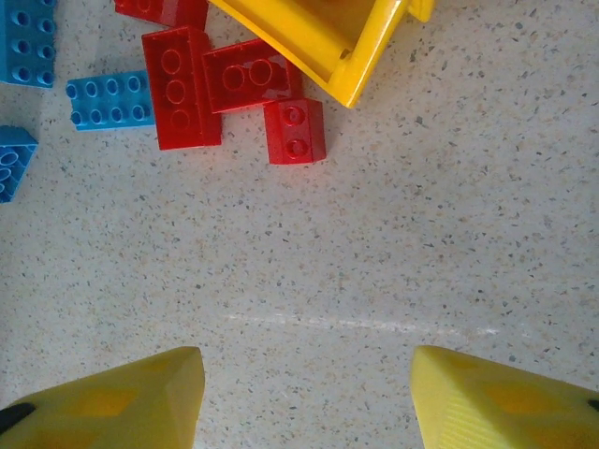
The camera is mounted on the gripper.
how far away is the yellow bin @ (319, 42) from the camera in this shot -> Looks like 15.7 centimeters.
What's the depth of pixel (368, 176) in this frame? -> Estimated at 20.7 centimeters.
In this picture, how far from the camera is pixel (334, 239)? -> Depth: 22.2 centimeters.
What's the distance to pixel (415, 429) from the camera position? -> About 23.7 centimeters from the camera.
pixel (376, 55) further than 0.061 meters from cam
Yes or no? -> yes
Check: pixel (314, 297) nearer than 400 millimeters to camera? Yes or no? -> yes
